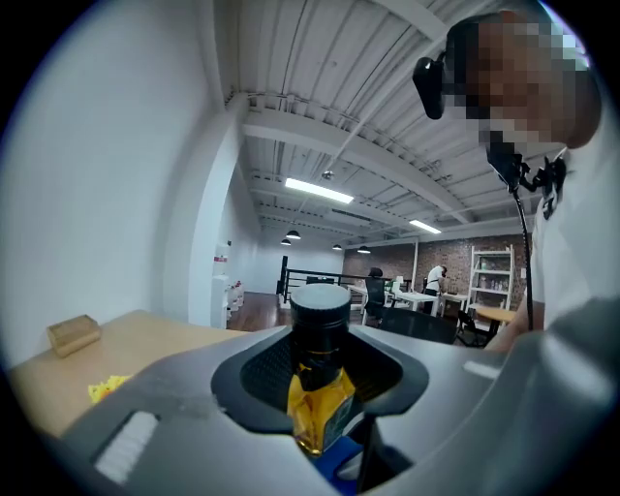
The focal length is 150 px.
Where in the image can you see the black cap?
(319,302)

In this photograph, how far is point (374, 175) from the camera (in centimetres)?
247.6

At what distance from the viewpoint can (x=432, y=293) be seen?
2.674 metres

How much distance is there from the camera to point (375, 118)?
1326 mm

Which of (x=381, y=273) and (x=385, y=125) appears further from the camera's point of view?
(x=381, y=273)

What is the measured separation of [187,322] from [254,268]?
3.587 m

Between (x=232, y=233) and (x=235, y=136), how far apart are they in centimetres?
183.4

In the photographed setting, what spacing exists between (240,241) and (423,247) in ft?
18.032

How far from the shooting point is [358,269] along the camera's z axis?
5.472m

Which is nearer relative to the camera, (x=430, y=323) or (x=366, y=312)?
(x=430, y=323)

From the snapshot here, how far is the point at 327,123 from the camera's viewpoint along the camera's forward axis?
5.146 ft

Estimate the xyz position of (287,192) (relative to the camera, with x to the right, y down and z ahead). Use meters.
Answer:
(-0.588, -1.338, 3.246)

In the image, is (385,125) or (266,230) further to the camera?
(266,230)

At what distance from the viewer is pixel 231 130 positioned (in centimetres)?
110.4

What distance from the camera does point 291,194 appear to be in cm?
327.4

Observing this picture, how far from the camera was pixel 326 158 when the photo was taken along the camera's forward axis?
2.249 meters

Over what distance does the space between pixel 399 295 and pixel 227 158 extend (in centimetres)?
352.2

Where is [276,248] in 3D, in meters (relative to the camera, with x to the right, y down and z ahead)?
(-1.138, -0.035, 4.548)
